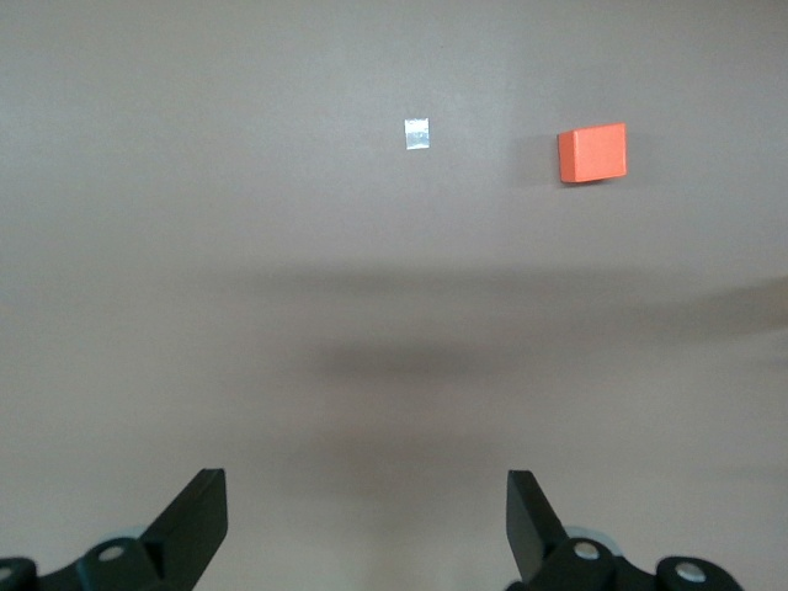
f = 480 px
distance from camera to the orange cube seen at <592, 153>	46 centimetres.
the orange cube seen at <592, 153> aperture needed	6 centimetres.
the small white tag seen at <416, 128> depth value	50 centimetres.
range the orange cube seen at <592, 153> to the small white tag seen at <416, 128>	18 centimetres.
